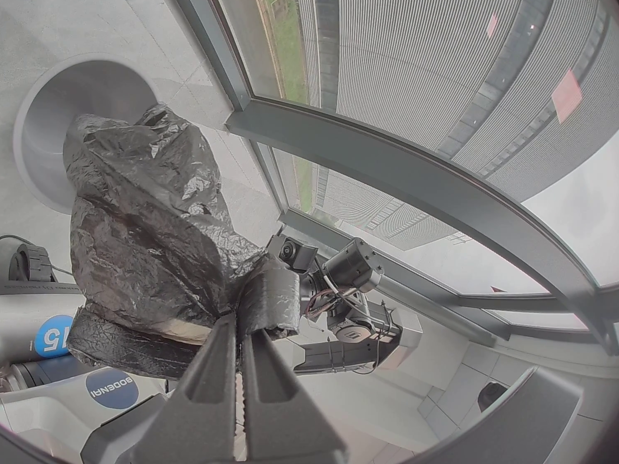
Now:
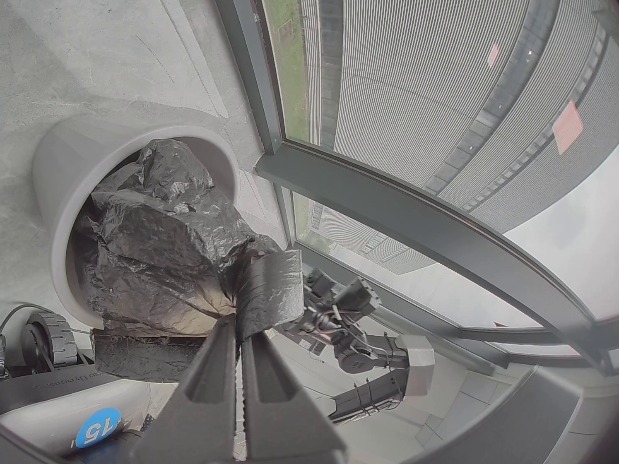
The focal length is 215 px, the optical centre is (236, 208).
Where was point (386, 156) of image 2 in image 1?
[347, 101]
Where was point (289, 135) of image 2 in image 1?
[257, 92]
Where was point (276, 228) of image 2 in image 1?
[263, 194]
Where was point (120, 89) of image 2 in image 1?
[84, 53]
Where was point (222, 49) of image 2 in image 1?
[174, 15]
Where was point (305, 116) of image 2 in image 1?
[267, 70]
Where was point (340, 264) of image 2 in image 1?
[333, 231]
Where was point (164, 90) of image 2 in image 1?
[122, 52]
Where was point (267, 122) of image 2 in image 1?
[229, 78]
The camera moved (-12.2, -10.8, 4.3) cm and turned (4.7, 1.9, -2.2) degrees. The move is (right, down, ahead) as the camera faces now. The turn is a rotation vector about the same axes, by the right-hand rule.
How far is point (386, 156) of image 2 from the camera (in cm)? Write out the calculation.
Match in image 1: (347, 101)
Lens distortion: too large to triangulate
Depth ≈ 56.1 cm
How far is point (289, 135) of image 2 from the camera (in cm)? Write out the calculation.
Match in image 1: (257, 92)
Lens distortion: too large to triangulate
Depth ≈ 75.2 cm
